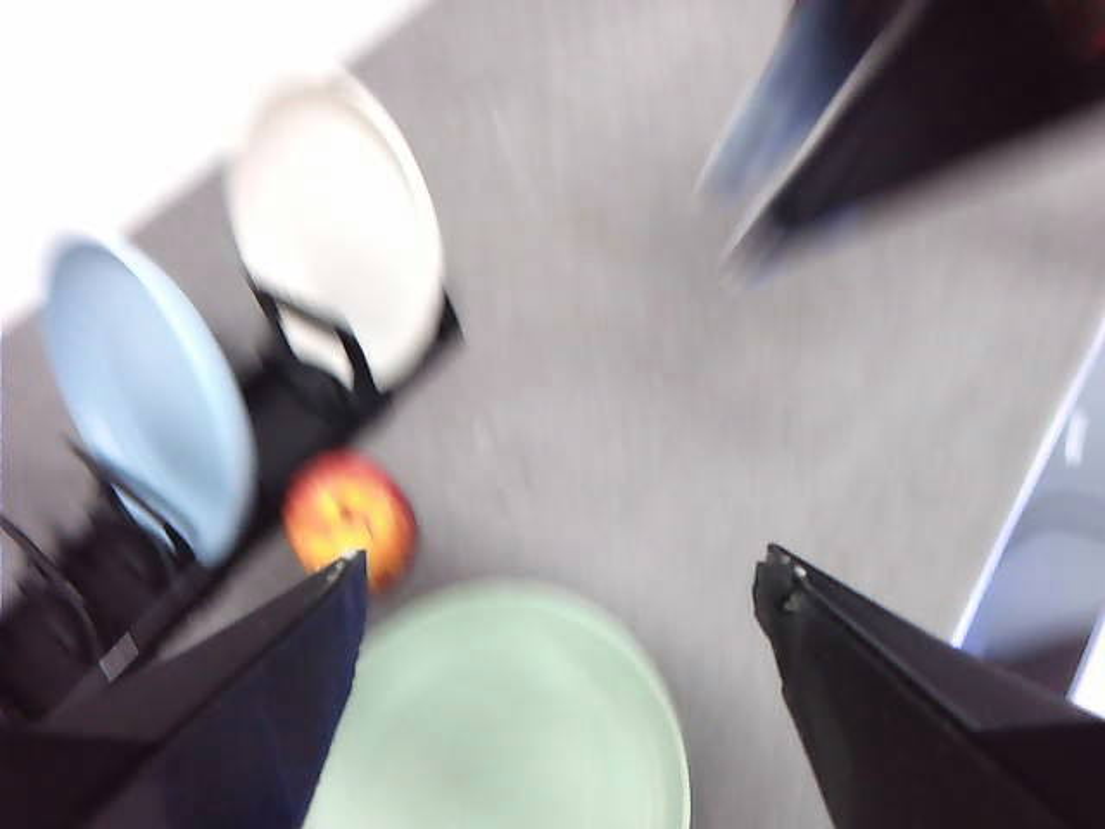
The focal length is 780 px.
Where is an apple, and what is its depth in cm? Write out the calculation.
Position in the image: (349, 515)
Endpoints: (287, 497), (417, 540)
Apparent span = sqrt((417 - 287)^2 + (540 - 497)^2) = 137 px
Actual span ≈ 7.7 cm
Depth = focal length * actual span / apparent span = 780 * 7.7 / 137 = 43.8 cm
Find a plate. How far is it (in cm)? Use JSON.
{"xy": [503, 715], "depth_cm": 41.1}
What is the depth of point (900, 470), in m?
0.45
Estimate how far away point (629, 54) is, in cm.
74.6
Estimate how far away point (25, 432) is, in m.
0.63
